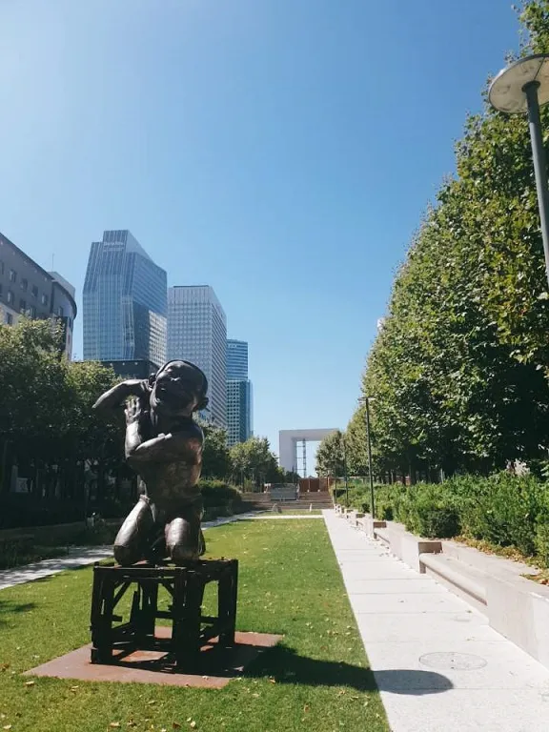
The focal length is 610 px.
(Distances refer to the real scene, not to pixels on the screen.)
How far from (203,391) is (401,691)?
146 inches

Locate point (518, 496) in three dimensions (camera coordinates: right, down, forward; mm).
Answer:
(3954, 2104, 9891)

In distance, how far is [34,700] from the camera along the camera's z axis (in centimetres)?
525

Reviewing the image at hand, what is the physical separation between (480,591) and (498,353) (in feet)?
18.2

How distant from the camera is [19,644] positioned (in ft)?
24.1

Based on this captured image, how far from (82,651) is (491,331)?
31.6ft

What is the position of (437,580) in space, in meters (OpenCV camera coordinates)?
(3.29, 4.36, 12.39)

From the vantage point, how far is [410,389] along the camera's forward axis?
19.8 meters

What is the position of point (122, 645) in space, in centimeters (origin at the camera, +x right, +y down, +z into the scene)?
(-164, 302, 660)

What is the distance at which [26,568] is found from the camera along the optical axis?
647 inches

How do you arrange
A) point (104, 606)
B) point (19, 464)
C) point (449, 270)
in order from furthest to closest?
1. point (19, 464)
2. point (449, 270)
3. point (104, 606)

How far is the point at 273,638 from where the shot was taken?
7.39 m

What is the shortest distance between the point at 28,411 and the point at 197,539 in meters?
18.5

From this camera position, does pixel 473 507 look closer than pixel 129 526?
No

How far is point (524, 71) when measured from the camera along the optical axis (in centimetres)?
653

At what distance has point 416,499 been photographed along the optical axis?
54.1ft

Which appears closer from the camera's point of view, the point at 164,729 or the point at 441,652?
the point at 164,729

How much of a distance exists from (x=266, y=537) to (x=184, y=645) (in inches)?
712

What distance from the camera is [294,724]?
466 centimetres

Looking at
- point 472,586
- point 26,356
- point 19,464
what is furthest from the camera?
point 19,464

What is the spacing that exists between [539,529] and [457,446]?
498 inches

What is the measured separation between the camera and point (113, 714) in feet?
16.0

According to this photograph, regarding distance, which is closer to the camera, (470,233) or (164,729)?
(164,729)
